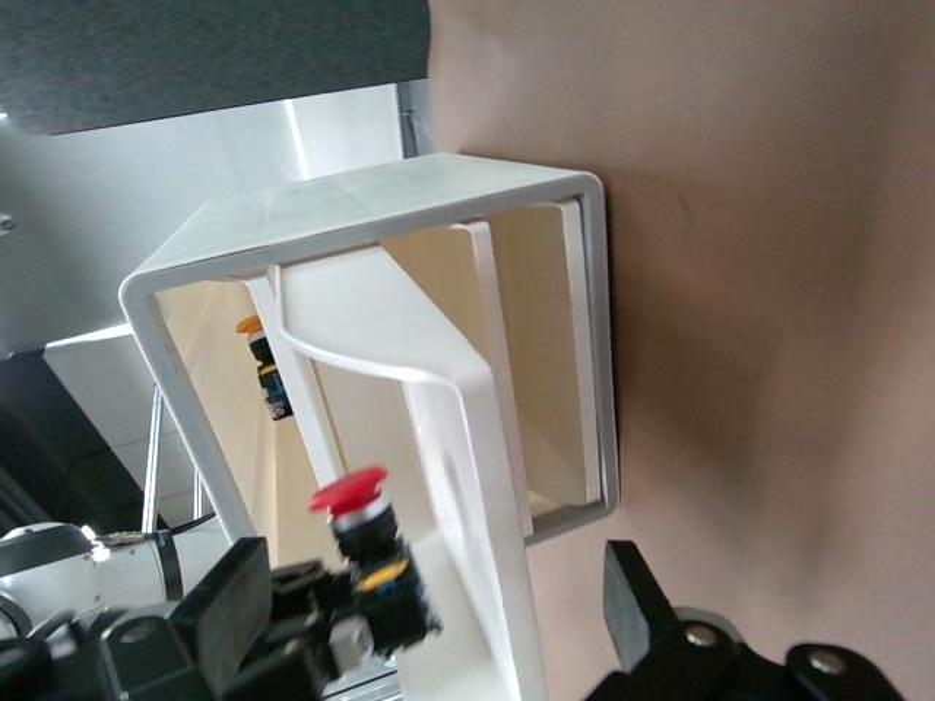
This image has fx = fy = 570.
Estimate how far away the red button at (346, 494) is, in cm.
32.1
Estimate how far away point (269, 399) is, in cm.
39.8
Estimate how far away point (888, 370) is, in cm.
20.8
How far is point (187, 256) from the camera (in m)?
0.319
